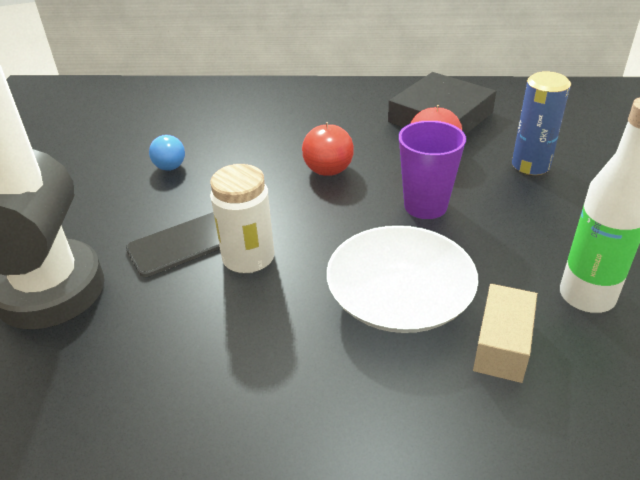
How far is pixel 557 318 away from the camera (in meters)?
0.665

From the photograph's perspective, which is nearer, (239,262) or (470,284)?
(470,284)

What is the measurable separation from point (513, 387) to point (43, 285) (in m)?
0.499

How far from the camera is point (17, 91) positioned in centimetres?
113.0

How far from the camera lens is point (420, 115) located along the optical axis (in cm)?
88.1

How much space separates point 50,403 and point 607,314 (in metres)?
0.578

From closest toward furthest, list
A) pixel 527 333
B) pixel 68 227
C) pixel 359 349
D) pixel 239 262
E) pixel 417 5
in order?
1. pixel 527 333
2. pixel 359 349
3. pixel 239 262
4. pixel 68 227
5. pixel 417 5

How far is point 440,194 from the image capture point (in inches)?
30.49

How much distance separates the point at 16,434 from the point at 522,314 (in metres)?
0.495

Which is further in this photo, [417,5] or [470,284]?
[417,5]

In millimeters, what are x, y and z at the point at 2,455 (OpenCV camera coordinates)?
(-287, 195, 562)

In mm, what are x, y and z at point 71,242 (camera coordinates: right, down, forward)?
(-294, 3, 736)

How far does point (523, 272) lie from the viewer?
72.1 centimetres

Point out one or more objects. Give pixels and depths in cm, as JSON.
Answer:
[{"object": "can", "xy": [540, 122], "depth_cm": 81.3}]

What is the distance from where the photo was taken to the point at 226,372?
62.5cm

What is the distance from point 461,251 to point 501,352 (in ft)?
0.479

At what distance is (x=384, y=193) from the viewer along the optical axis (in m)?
0.850

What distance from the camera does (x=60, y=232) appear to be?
2.198 feet
